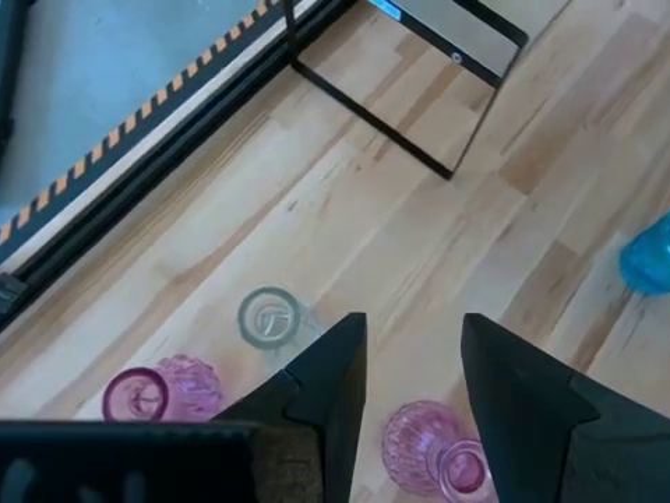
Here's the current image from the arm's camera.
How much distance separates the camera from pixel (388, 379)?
The camera is 37.9 cm from pixel (388, 379).
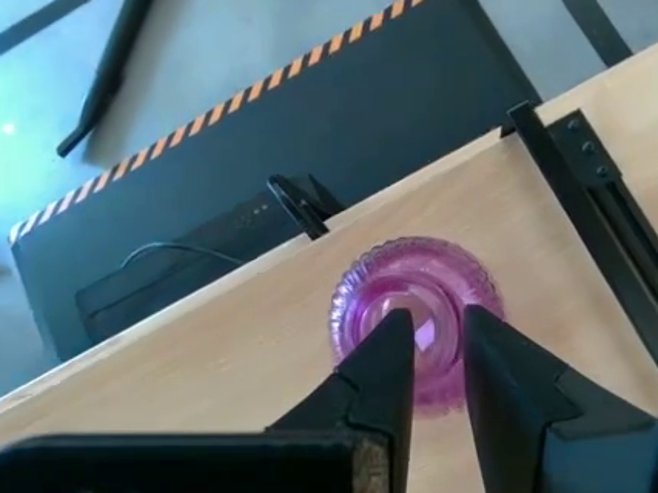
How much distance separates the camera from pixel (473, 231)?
The camera is 24.4 cm from pixel (473, 231).
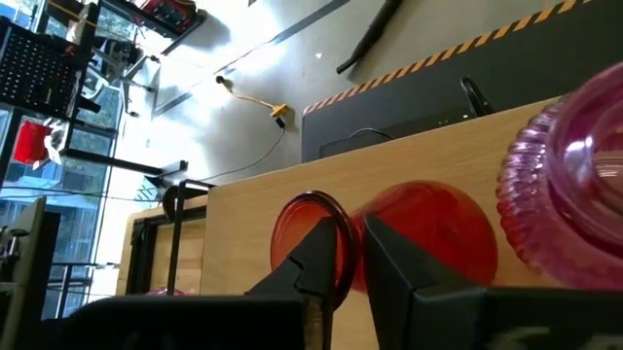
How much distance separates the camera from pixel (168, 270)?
The camera is 65.5 cm from pixel (168, 270).
